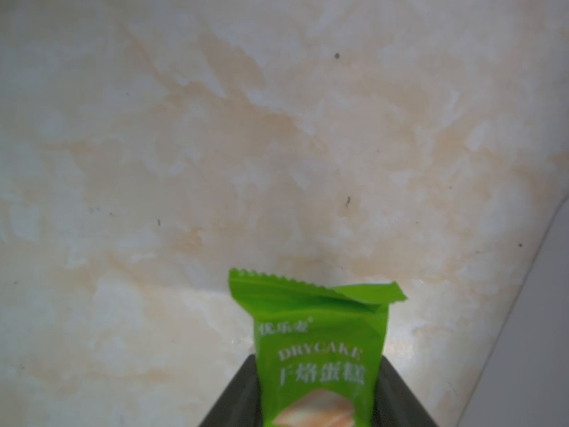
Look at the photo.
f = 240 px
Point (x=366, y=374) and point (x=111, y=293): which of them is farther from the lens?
Comparing point (x=111, y=293) and point (x=366, y=374), the more distant object is point (x=111, y=293).
